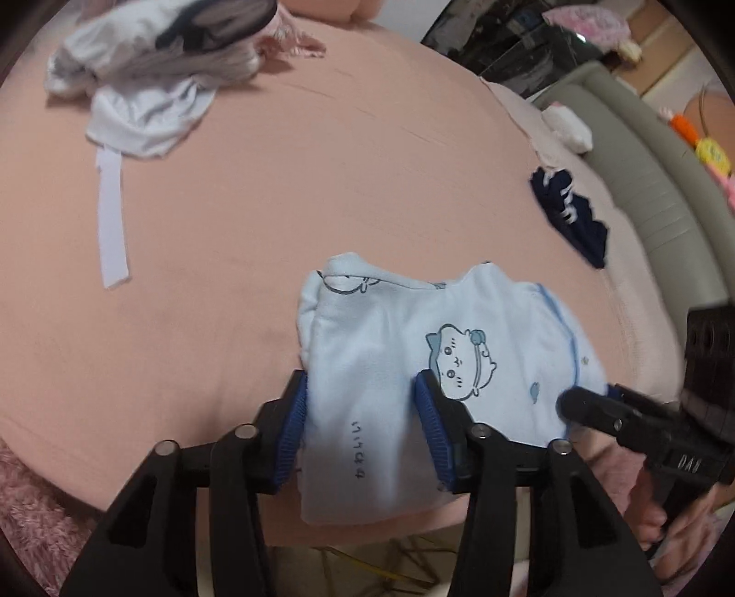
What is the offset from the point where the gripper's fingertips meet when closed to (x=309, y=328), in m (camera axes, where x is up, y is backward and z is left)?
(0.023, 0.000, 0.024)

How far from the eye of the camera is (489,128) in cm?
46.7

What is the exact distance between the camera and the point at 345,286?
0.130 metres

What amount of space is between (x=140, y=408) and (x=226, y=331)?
55 mm

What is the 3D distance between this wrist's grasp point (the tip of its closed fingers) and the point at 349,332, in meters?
0.025

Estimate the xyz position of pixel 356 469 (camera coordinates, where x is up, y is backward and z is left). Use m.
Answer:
(-0.064, -0.096, 0.002)

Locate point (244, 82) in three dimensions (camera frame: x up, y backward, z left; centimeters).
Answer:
(23.1, -20.9, 12.2)

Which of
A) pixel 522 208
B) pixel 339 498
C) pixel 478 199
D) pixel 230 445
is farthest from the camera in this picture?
pixel 522 208

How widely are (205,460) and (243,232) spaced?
11.8 cm

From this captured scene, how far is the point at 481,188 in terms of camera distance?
11.62 inches

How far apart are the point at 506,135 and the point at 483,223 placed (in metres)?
0.459

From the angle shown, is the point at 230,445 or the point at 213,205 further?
the point at 213,205

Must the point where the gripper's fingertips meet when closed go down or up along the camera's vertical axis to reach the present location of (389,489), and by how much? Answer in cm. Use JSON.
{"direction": "down", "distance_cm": 4.0}

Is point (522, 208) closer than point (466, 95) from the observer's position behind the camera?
Yes

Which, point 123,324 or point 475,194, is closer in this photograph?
point 123,324

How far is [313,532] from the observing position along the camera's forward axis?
0.308ft

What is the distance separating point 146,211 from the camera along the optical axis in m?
0.120

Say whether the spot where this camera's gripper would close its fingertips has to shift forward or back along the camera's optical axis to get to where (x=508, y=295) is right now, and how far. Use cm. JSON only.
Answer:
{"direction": "forward", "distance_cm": 3.2}

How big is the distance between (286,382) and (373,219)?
0.123 m

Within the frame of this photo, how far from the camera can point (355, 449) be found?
9.8cm

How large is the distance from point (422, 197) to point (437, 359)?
0.154 m

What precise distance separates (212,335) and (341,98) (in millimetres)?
293

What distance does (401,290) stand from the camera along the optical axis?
13.9cm

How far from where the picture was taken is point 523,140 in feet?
1.942

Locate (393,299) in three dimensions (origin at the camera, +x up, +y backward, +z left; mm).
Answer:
(2, -136, -15)

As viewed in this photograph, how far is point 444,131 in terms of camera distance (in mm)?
334

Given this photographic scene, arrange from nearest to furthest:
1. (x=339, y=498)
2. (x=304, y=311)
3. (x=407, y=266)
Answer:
(x=339, y=498) → (x=304, y=311) → (x=407, y=266)
